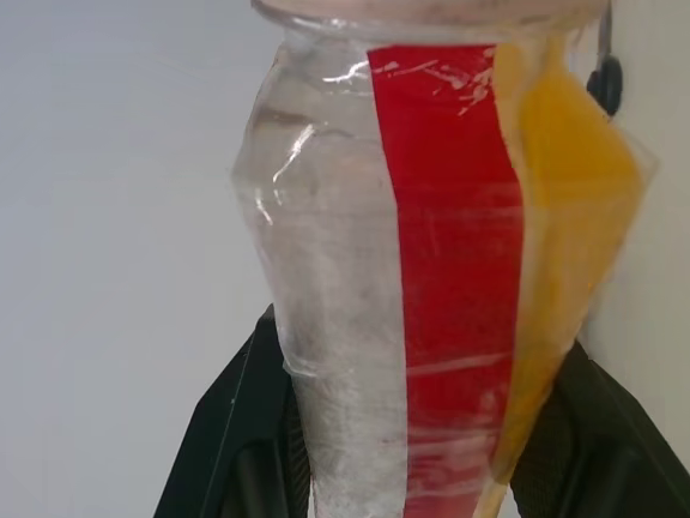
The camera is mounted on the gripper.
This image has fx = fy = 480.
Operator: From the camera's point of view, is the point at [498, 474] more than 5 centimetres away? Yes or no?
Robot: Yes.
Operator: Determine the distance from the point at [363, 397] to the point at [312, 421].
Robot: Estimated: 1.2 centimetres.
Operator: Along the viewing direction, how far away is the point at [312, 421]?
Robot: Somewhere near 7.1 centimetres.
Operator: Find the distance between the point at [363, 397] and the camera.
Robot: It's roughly 6.4 centimetres from the lens.
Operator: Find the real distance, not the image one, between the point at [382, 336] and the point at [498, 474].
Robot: About 3.3 centimetres, straight-line.
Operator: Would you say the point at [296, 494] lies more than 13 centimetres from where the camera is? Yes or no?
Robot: No.
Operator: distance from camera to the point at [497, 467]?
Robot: Roughly 7.1 centimetres from the viewpoint.
